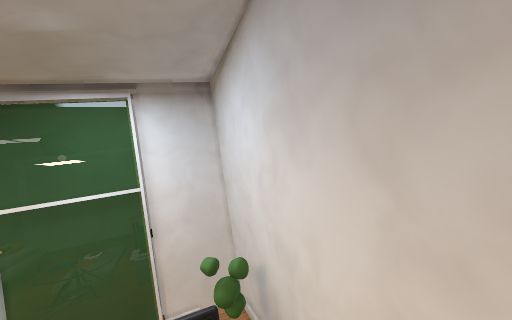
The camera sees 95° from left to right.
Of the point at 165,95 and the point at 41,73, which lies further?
the point at 165,95

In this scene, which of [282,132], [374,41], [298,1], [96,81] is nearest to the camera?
[374,41]

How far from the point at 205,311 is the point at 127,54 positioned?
6.723 ft

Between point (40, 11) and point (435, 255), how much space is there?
2260mm

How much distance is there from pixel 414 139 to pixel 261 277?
1.855 meters

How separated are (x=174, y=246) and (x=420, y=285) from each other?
2468 millimetres

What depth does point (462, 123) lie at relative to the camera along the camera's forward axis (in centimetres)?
57.2

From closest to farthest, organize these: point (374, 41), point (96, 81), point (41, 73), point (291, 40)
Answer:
1. point (374, 41)
2. point (291, 40)
3. point (41, 73)
4. point (96, 81)

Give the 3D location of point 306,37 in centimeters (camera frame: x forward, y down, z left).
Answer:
(107.6, -56.0, -23.1)

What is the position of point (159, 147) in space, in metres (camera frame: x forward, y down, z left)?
(2.668, -0.142, 1.093)

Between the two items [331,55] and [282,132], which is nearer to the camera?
[331,55]

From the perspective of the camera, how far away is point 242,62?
6.033 feet

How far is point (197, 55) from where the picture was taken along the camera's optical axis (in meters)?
2.218

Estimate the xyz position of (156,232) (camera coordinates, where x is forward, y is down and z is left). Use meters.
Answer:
(2.597, 0.800, 1.097)

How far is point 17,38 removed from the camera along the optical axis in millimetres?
1609

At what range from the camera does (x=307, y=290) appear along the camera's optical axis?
1.378m

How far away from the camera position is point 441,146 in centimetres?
62.1

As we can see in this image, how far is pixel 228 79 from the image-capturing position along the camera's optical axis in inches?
87.51

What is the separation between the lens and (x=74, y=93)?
93.00 inches

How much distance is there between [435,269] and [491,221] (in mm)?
220

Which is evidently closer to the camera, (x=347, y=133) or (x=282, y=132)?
(x=347, y=133)

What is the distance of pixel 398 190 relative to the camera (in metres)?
0.753

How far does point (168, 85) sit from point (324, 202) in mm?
2372
